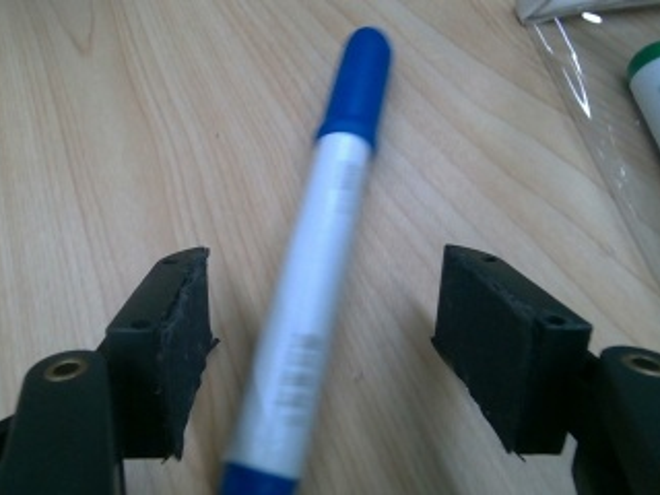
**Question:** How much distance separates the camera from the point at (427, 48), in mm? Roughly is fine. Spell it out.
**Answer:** one hundred fifty-seven millimetres

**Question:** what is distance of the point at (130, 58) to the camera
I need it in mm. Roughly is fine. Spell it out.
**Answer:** one hundred forty-six millimetres

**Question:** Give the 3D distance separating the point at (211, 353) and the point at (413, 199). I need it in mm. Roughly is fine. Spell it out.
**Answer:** sixty-eight millimetres

